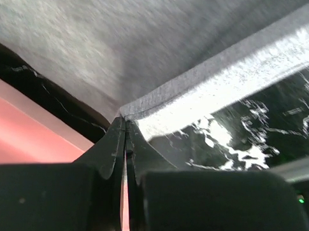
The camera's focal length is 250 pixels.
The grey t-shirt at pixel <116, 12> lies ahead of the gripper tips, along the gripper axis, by 0.062 meters.
